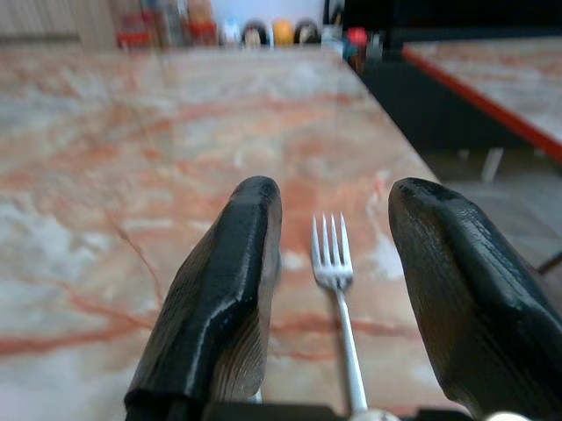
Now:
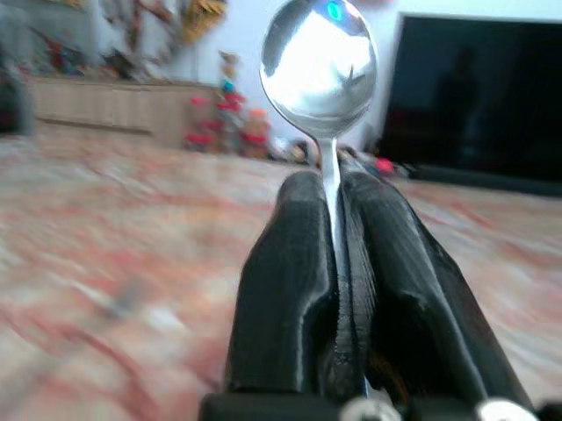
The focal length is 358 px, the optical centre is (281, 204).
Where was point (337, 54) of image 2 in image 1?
out of view
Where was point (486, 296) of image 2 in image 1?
out of view
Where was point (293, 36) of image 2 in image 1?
out of view
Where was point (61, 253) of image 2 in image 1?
[149, 221]
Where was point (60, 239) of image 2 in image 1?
[125, 202]
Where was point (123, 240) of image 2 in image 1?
[213, 182]
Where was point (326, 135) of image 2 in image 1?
moved
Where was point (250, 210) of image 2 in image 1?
[311, 107]
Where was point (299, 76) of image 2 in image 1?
out of view
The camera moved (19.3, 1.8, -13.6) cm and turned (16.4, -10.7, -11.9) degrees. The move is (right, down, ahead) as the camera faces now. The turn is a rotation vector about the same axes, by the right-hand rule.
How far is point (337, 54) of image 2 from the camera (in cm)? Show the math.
Same point in image 1: out of view, so can't triangulate
Estimated depth ≈ 11.4 cm
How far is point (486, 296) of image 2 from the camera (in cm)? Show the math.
Same point in image 1: out of view, so can't triangulate
Estimated depth ≈ 40.1 cm
